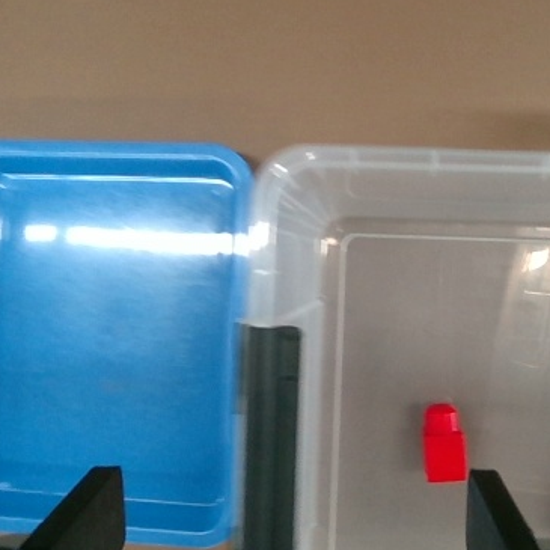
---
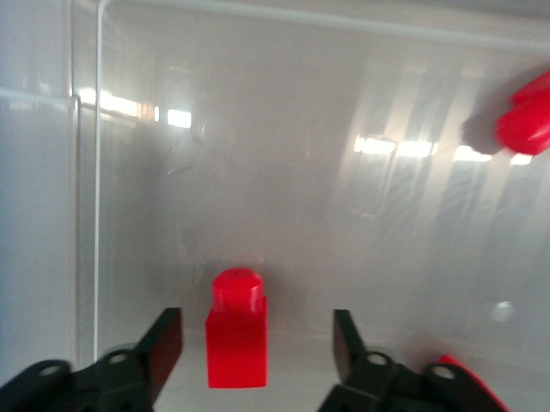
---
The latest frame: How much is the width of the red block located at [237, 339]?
Around 1.2 inches across.
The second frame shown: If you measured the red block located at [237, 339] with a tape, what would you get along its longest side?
Roughly 2.4 inches at its longest.
